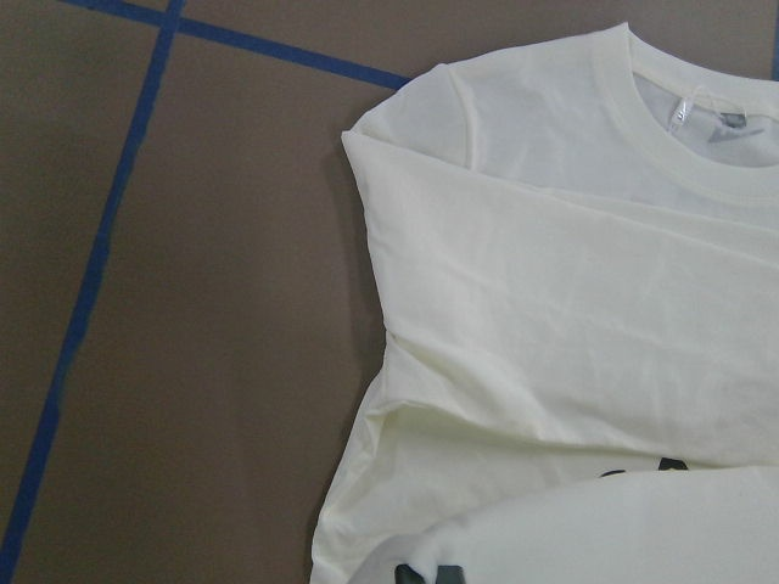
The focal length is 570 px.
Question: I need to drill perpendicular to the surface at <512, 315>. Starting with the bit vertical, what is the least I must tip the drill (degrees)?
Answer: 2 degrees.

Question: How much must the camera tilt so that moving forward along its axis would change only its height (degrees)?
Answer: 10 degrees.

